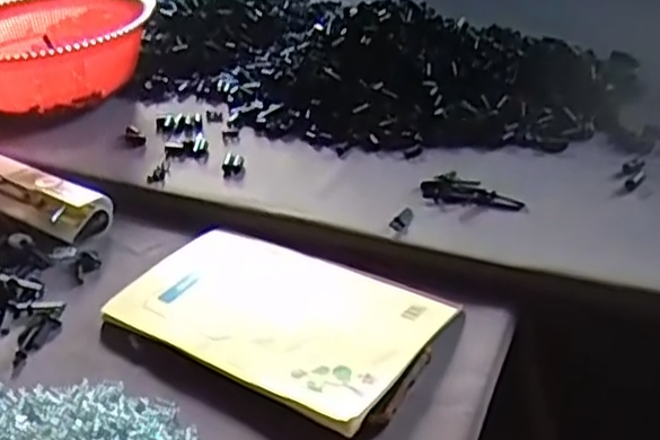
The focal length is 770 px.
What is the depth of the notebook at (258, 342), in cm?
52.3
